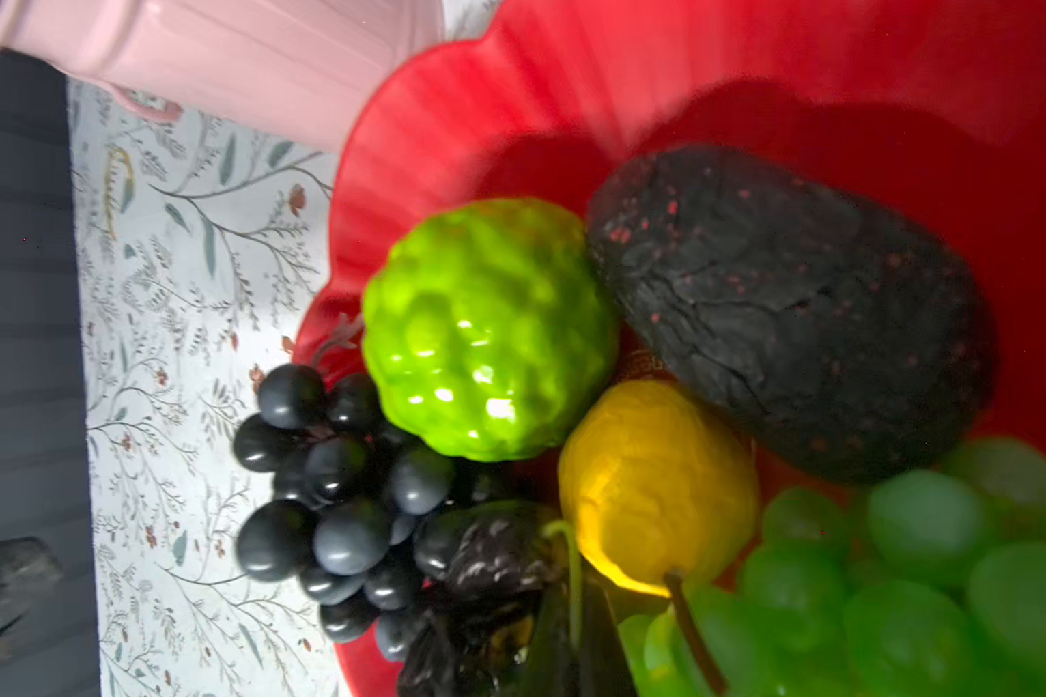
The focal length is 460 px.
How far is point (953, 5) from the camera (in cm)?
8.0
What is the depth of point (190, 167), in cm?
30.0
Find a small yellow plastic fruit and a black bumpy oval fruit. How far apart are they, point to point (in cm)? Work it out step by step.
Small yellow plastic fruit: pixel (658, 471), depth ≈ 10.6 cm
Black bumpy oval fruit: pixel (803, 306), depth ≈ 8.4 cm
Difference in the image plane ≈ 4.1 cm
Depth difference = 10.6 - 8.4 = 2.2 cm
Straight-line distance = √(difference in the image plane² + depth difference²) = √(4.1² + 2.2²) = 4.7 cm
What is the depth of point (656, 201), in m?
0.100
